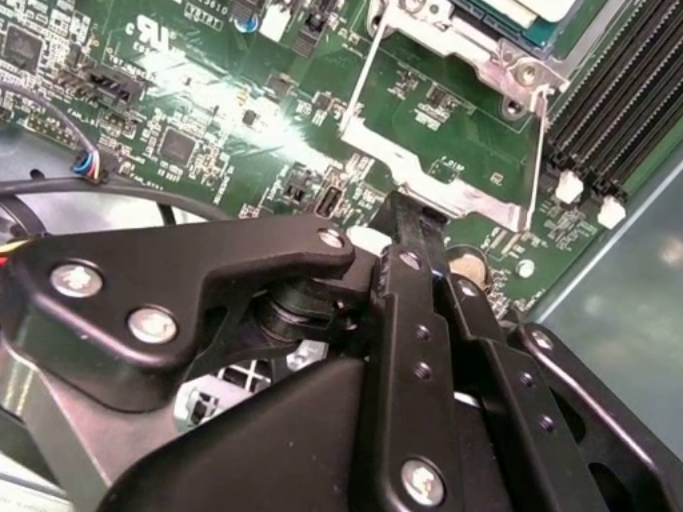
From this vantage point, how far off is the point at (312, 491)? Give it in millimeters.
62
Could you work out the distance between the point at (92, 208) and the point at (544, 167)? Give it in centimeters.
18.4
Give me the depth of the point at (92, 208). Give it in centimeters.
23.0
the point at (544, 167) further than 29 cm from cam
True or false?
False.
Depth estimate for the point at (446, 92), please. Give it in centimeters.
18.6
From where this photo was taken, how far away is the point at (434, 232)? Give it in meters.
0.152
